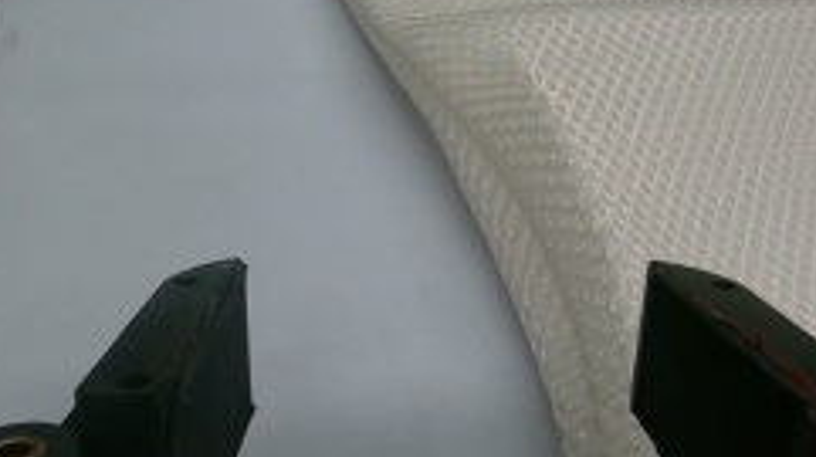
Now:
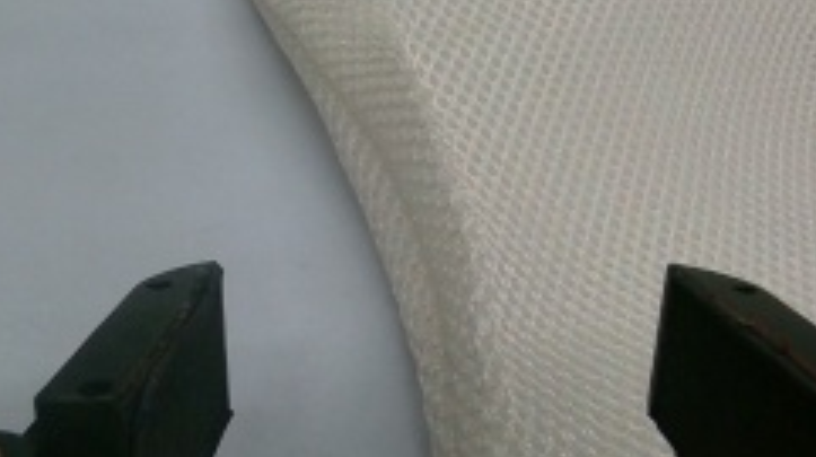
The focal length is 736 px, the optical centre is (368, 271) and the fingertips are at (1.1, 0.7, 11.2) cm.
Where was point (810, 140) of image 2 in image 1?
out of view
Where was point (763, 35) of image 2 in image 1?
out of view
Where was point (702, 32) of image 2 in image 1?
out of view
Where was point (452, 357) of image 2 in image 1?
[597, 390]
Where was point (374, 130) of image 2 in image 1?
[500, 155]
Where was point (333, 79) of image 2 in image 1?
[455, 105]
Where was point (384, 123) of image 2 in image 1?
[513, 148]
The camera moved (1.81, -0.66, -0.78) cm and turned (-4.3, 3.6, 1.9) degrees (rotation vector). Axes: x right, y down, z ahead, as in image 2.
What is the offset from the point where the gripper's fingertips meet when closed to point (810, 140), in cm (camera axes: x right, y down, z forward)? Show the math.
Same point in image 1: out of view, so can't triangulate
Depth ≈ 21.7 cm
Right of the camera ≈ 13.2 cm
Down from the camera ≈ -3.9 cm
Offset = (right, down, depth) - fingertips = (13.2, -3.9, 21.7) - (1.1, 0.7, 11.2) = (12.1, -4.6, 10.5) cm
Between the fingers? no
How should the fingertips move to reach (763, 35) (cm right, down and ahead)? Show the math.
Same point in image 1: out of view, so can't triangulate
Depth ≈ 23.3 cm
Right of the camera ≈ 12.6 cm
Down from the camera ≈ -7.6 cm
Offset = (right, down, depth) - fingertips = (12.6, -7.6, 23.3) - (1.1, 0.7, 11.2) = (11.5, -8.3, 12.1) cm
Between the fingers? no
